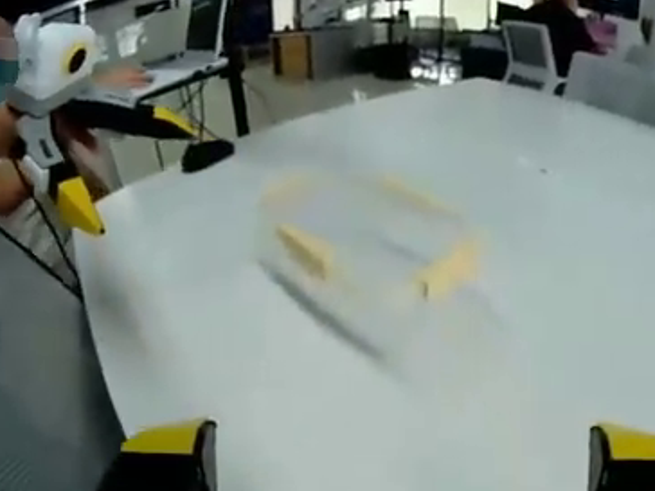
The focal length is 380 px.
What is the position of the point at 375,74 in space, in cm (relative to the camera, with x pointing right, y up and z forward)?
(57.4, 232.6, 479.7)

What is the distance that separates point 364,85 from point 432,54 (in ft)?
4.486

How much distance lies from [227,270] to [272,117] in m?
3.399

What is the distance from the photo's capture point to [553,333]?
0.838 ft

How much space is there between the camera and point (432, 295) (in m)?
0.310

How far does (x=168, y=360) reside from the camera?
0.937ft

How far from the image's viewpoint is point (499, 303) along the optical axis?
292 mm

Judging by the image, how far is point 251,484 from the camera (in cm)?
19.7

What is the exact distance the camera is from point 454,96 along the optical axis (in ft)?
2.915

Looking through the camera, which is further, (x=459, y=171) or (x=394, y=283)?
(x=459, y=171)

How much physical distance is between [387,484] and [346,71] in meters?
5.351

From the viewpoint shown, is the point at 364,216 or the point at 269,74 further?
the point at 269,74

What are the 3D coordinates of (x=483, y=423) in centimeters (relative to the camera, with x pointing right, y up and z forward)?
(9.5, -11.3, 20.8)

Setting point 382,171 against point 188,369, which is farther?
point 382,171

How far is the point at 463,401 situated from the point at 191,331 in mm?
225

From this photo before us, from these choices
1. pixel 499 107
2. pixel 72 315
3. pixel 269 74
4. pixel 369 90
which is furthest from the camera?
pixel 269 74

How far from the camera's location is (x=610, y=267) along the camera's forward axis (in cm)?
30.5

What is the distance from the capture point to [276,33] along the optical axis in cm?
492.6

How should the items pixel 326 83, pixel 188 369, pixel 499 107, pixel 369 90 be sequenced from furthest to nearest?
pixel 326 83
pixel 369 90
pixel 499 107
pixel 188 369

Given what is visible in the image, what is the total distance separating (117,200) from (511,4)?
17.727 ft

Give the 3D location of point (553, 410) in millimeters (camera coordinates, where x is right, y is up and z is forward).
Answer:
(146, -110, 203)

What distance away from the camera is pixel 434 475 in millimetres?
187

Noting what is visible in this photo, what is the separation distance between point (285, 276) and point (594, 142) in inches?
25.23
